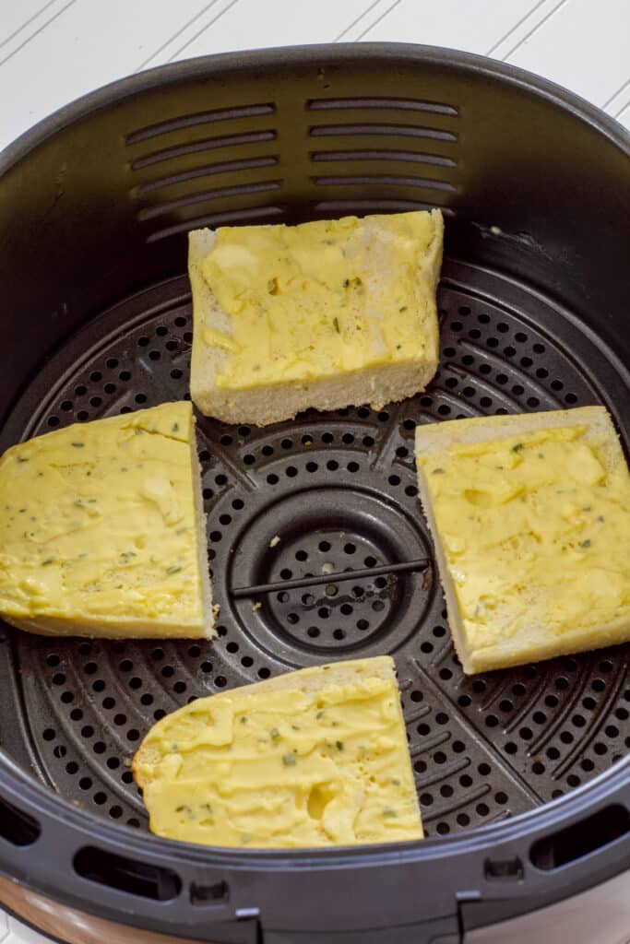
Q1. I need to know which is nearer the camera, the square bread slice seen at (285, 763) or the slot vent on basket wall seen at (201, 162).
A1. square bread slice

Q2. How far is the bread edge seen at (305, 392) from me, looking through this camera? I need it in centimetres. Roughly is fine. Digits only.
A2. 62

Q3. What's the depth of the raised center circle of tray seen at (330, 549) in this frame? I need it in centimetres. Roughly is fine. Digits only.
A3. 61

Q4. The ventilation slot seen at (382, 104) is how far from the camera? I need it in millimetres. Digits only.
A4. 612

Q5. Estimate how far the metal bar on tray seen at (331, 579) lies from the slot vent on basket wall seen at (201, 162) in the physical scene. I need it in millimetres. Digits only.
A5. 169

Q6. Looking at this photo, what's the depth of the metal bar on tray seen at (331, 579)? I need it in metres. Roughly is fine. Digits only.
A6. 0.59

